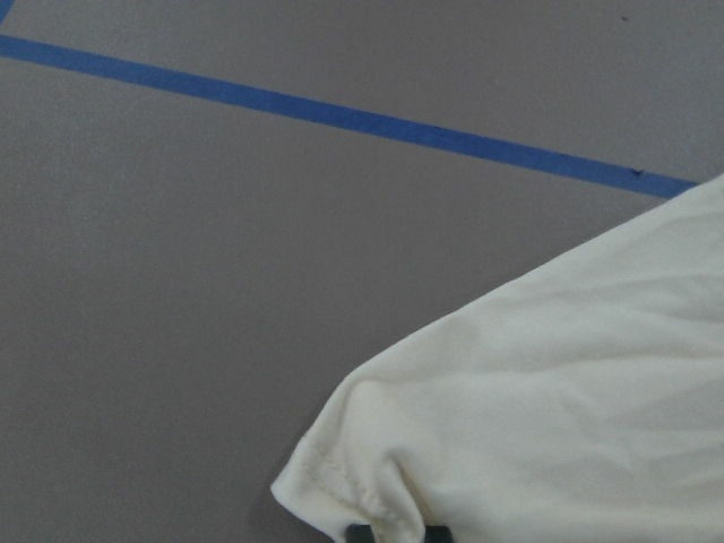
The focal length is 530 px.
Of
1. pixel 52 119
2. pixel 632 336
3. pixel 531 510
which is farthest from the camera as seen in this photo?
pixel 52 119

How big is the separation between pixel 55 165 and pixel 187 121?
0.050 m

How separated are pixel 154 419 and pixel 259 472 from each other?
3.8 cm

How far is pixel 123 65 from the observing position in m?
0.211

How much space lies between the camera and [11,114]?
20.1 centimetres

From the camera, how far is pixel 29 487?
0.519 ft

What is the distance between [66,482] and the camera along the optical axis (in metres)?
0.159

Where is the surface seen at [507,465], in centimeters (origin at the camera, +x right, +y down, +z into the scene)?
(4.4, 5.8, 16.1)

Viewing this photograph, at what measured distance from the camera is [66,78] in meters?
0.208

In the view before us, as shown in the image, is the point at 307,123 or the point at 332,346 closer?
the point at 332,346

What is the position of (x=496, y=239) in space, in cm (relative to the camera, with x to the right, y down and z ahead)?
(4.9, -1.3, 19.2)

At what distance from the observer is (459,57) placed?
219 mm

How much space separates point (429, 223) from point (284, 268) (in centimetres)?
5.5

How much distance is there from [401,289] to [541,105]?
0.098m

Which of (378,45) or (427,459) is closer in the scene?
(427,459)

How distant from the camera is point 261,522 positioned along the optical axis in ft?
0.517

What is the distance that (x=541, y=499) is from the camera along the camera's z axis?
0.158 metres

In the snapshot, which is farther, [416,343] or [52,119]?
[52,119]

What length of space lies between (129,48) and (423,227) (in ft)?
0.463

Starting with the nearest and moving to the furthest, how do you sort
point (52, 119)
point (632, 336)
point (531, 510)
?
point (531, 510), point (632, 336), point (52, 119)

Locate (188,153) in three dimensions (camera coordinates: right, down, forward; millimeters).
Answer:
(-66, -46, 199)

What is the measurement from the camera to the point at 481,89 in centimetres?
21.4
